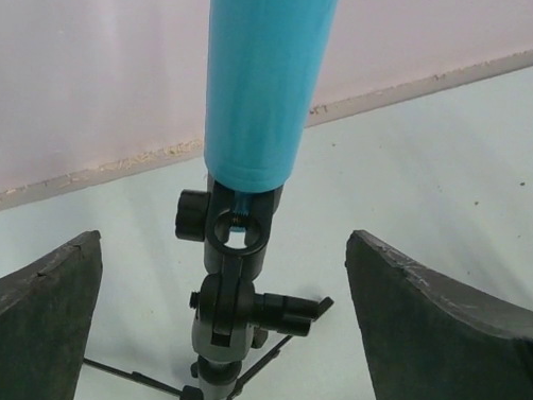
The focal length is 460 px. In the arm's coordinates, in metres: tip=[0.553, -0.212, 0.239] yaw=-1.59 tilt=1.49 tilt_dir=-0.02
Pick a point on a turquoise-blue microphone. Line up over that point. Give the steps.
Turquoise-blue microphone: pixel (275, 57)
Where the gripper would land: (224, 243)
Gap right in the picture ~ 0.011 m
Gap up in the picture ~ 0.018 m
Picture right, in the arm's axes = (cos(yaw), sin(yaw)) = (cos(-1.59), sin(-1.59)) = (-0.019, -1.000)
Picture up, in the arm's axes = (-sin(yaw), cos(yaw)) = (1.000, -0.019)
Move = gap right * picture right + gap up * picture up = 0.011 * (-0.019, -1.000) + 0.018 * (1.000, -0.019) = (0.018, -0.011) m
New position = tip + move = (0.553, -0.212) + (0.018, -0.011) = (0.571, -0.223) m
Distance to move = sqrt(0.018**2 + (-0.011)**2) = 0.021 m
Already lined up (within 0.02 m)? 0.021 >= 0.02, so no
